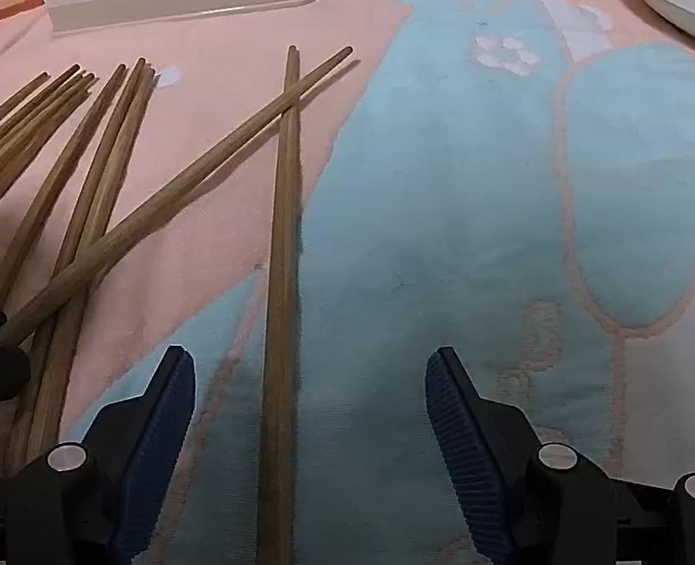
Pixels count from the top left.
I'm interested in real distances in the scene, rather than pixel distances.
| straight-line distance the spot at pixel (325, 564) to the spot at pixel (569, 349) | 84 mm. |
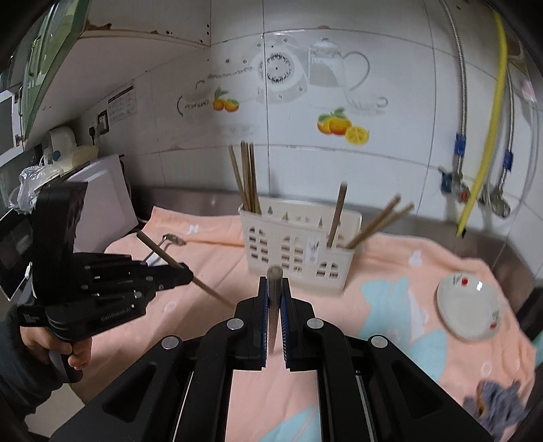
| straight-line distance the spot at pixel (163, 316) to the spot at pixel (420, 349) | 446 mm. |
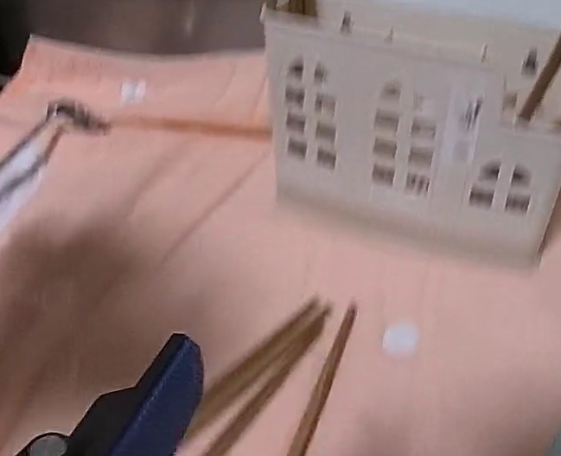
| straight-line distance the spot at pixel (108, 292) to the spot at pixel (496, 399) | 240 mm. |
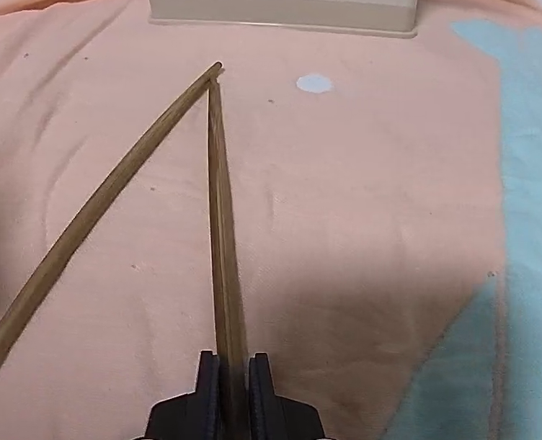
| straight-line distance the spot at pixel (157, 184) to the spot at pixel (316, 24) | 174 mm. |
